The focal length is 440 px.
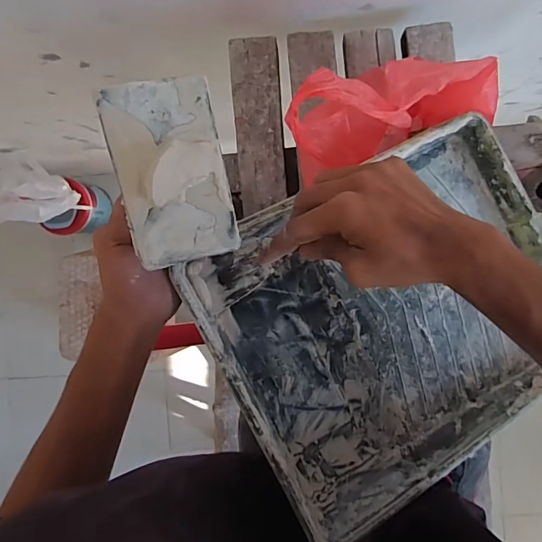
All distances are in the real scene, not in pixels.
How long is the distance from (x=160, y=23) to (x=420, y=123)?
331 millimetres

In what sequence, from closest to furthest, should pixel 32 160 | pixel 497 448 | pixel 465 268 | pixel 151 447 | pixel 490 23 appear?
pixel 465 268 → pixel 490 23 → pixel 32 160 → pixel 151 447 → pixel 497 448

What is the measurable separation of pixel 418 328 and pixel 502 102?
0.811 meters

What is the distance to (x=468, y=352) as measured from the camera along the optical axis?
441 mm

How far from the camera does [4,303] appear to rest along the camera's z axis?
1.626 meters

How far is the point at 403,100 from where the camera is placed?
1.301 ft

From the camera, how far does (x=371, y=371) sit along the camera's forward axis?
0.434m

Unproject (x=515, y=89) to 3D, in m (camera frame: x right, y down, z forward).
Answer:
(0.523, -0.389, 0.891)

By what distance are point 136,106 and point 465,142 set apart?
0.329m

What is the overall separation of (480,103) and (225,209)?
0.307 metres

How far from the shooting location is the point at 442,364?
1.435 feet

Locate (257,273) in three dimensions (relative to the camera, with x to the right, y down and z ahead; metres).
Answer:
(-0.011, 0.001, 0.365)

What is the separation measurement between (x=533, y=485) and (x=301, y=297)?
5.984 ft

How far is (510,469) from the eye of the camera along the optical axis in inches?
70.51

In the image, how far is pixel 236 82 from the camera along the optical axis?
1.788 feet

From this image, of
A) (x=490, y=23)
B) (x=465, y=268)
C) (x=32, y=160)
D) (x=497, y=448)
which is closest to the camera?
(x=465, y=268)

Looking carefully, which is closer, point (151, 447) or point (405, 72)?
point (405, 72)

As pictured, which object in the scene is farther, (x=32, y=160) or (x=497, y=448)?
(x=497, y=448)

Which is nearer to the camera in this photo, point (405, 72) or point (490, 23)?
point (405, 72)

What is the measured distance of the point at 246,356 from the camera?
0.434 m

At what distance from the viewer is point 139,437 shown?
5.166ft

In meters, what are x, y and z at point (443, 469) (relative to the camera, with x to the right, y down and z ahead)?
(0.154, 0.176, 0.390)

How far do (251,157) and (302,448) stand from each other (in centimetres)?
34.6
